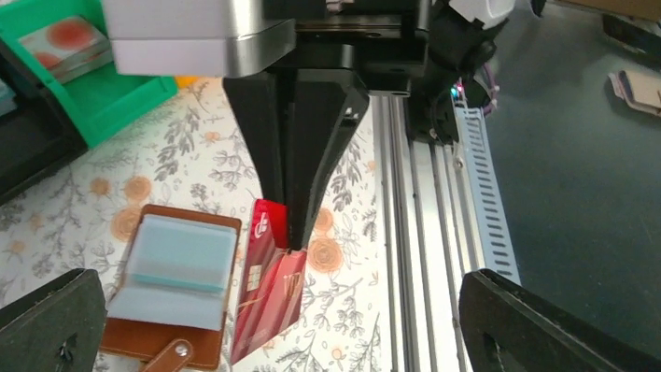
Q: Along the horizontal axis of the image, is the red-and-pale card @ 273,273 left or right of the card holder @ 149,341?
1. left
2. right
A: 2
Q: How does the card holder @ 149,341 compare with the red-and-pale card @ 273,273 in distance from the camera? Choose closer or farther.
1. closer
2. farther
A: 2
Q: To bring the red-and-pale card @ 273,273 over to the card holder @ 149,341, does the robot need to move it down or up in the image?
1. up
2. down
A: 2
